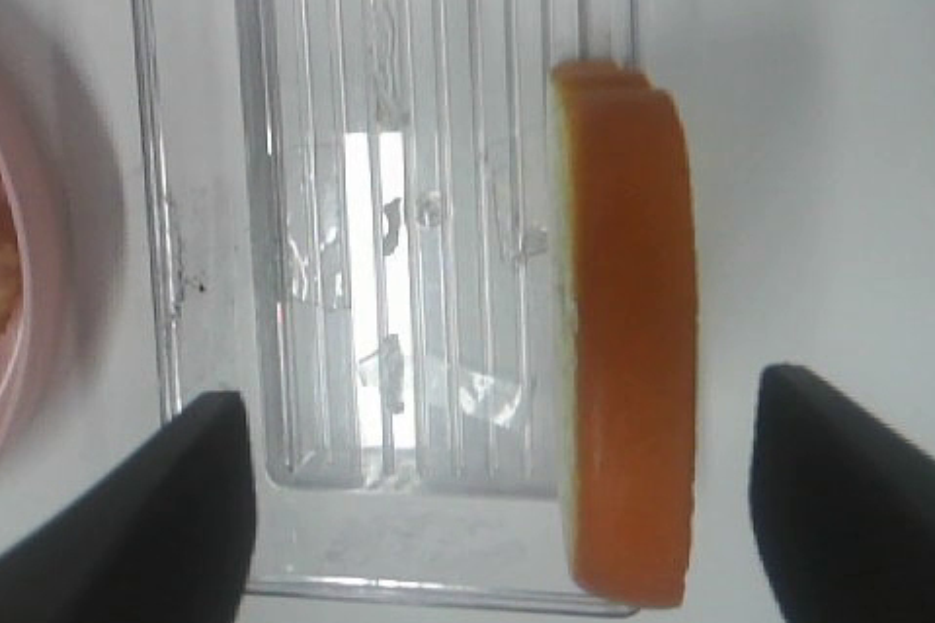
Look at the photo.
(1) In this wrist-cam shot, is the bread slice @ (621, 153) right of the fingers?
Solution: yes
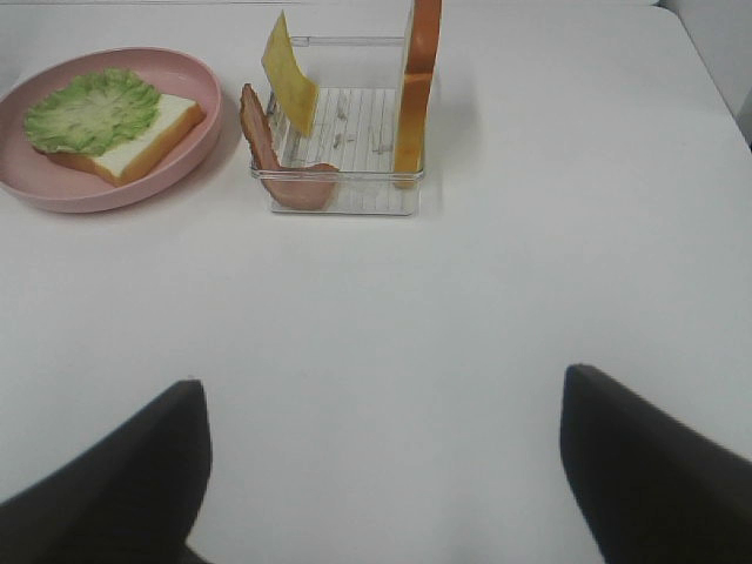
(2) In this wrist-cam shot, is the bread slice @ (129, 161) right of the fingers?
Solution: no
